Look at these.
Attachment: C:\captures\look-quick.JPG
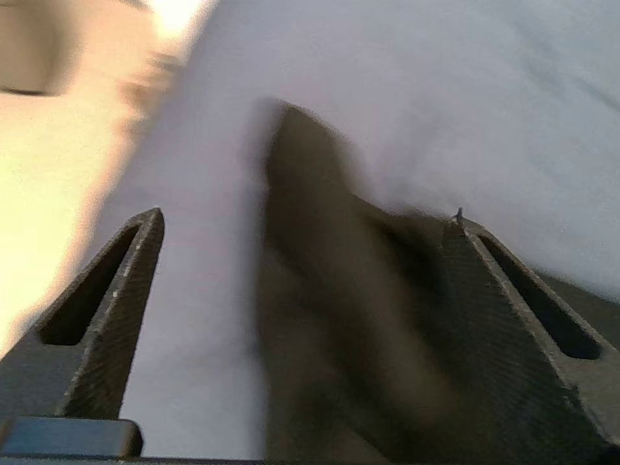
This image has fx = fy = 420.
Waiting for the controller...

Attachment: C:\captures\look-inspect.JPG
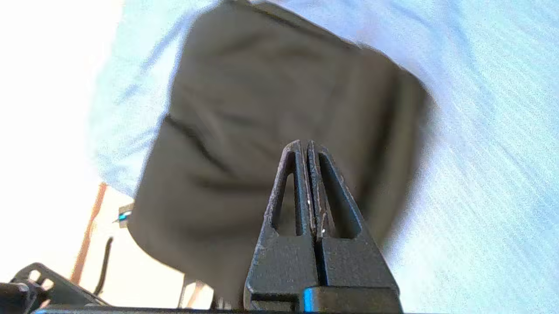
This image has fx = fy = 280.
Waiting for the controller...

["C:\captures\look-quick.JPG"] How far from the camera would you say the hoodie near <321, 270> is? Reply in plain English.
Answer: That's 36.5cm.
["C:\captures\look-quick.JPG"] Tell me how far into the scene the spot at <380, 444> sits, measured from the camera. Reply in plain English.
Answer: Somewhere near 34.7cm.
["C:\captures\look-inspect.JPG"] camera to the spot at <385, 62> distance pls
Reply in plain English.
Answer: Looks like 30.3cm.
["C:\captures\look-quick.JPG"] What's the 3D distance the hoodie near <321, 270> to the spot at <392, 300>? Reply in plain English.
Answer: Close to 6.8cm.
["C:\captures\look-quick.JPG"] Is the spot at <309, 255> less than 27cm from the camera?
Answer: no
